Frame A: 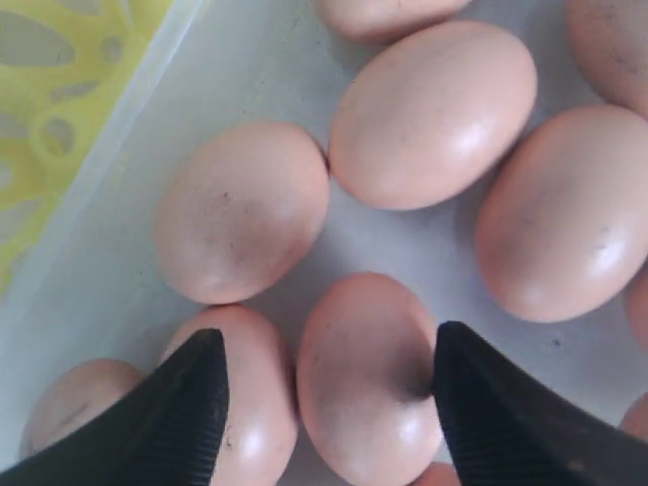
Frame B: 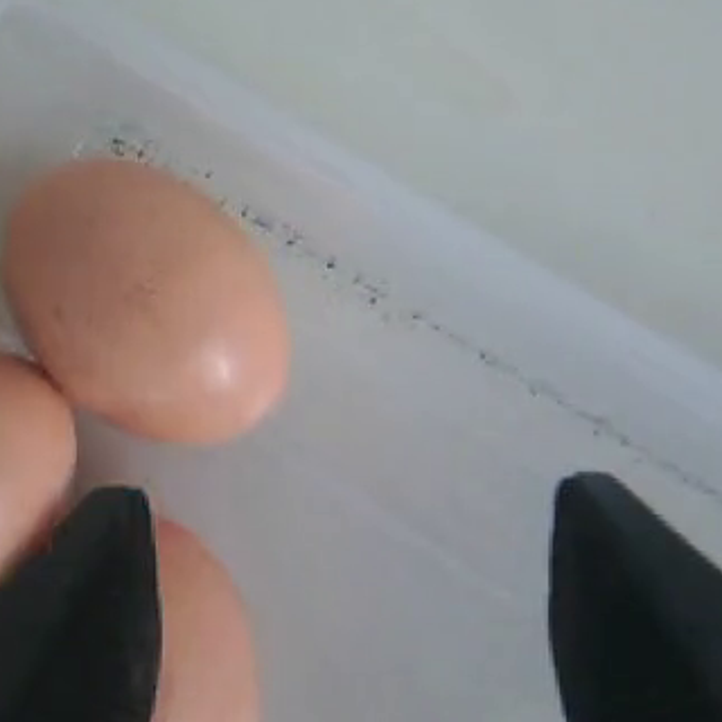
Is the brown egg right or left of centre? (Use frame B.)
left
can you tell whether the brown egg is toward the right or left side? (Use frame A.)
right
